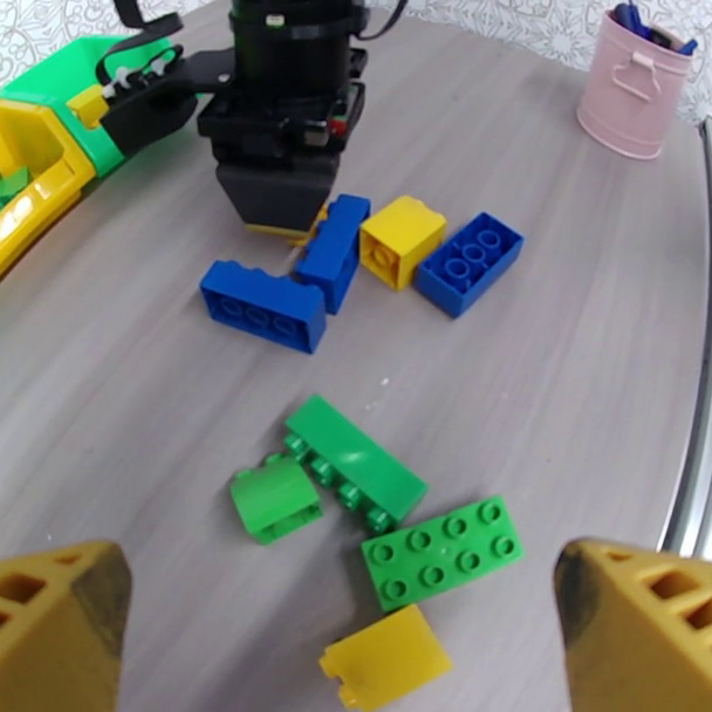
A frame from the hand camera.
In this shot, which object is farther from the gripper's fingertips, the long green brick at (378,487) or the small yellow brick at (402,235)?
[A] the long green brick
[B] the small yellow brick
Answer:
[B]
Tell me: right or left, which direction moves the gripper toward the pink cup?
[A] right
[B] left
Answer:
[A]
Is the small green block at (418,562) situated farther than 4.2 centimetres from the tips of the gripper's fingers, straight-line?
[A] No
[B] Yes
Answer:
[B]
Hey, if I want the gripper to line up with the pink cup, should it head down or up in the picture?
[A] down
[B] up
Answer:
[B]
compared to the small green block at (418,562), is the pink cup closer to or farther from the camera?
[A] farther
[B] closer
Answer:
[A]
